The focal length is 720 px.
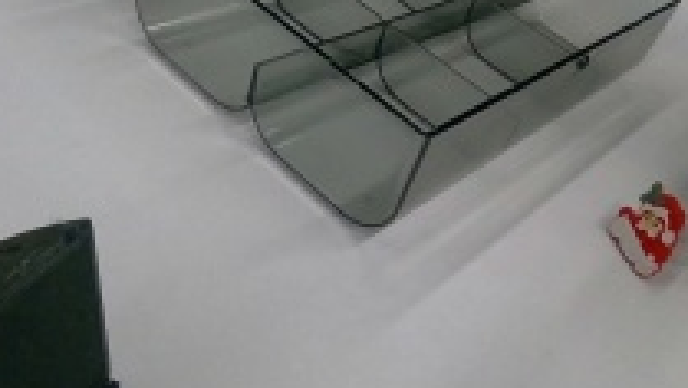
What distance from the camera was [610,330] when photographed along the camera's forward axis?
0.692 feet

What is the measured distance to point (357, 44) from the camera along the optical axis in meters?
0.25

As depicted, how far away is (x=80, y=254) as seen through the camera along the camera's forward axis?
0.08 m

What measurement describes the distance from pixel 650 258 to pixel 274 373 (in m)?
0.13

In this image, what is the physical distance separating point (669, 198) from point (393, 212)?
9.4 centimetres

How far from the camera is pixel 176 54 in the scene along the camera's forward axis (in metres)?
0.24

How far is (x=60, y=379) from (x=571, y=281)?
177 millimetres

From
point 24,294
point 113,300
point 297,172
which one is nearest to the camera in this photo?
point 24,294

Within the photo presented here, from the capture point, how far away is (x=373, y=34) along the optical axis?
0.25 meters

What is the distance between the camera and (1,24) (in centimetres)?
24.1

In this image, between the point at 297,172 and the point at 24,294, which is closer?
the point at 24,294

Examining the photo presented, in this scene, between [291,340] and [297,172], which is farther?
[297,172]

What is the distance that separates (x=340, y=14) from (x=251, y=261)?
0.372ft

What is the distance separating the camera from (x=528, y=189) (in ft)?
0.82

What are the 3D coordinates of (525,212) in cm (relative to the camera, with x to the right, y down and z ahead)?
(6.2, 0.6, 24.1)

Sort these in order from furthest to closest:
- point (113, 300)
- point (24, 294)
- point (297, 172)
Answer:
1. point (297, 172)
2. point (113, 300)
3. point (24, 294)

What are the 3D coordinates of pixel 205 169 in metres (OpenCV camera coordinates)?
(-0.041, -0.007, 0.217)

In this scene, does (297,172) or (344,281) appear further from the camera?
(297,172)

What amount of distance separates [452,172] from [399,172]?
0.04m

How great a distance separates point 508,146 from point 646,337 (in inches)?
3.25

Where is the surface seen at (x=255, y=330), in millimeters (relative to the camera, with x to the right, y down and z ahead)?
(-22, 34, 182)

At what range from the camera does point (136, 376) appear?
0.543 ft

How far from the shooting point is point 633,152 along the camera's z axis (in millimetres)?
283
